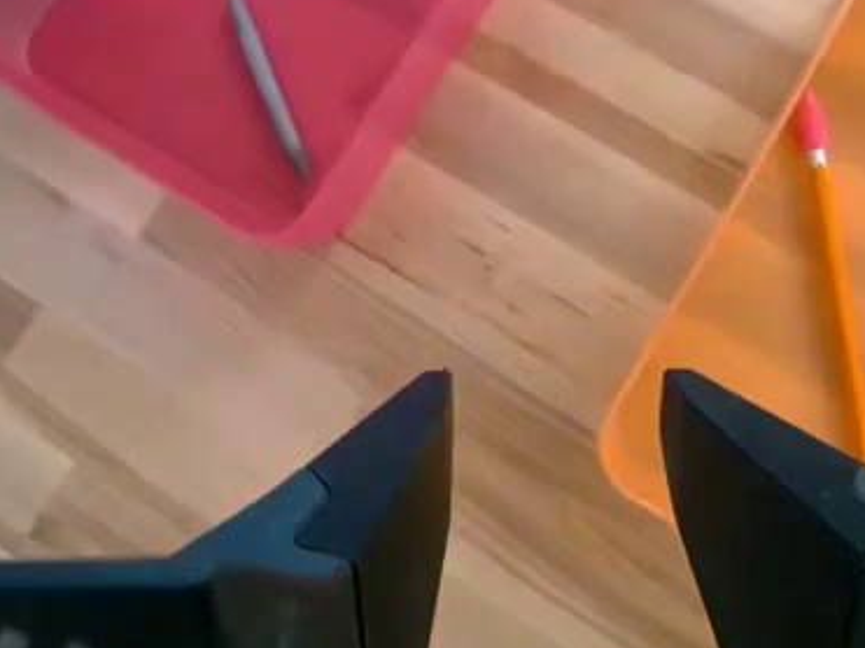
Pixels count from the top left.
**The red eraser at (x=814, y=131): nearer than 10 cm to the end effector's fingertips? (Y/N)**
N

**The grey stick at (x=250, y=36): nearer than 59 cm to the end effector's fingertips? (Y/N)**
Y

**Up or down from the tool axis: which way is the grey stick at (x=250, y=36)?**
up

